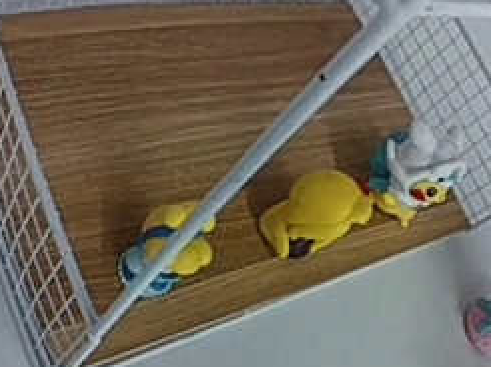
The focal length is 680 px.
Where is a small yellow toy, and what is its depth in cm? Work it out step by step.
Position in the image: (326, 204)
Edges: (296, 182), (332, 242)
Size in the image = √((332 − 296)² + (242 − 182)²) = 70 px
True size ≈ 3.4 cm
Depth = focal length × true size / size in the image = 680 × 3.4 / 70 = 33.0 cm
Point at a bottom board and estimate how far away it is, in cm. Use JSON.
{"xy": [144, 96], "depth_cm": 34.5}
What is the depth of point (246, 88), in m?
0.386
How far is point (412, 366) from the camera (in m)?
0.395
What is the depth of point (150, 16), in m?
0.368
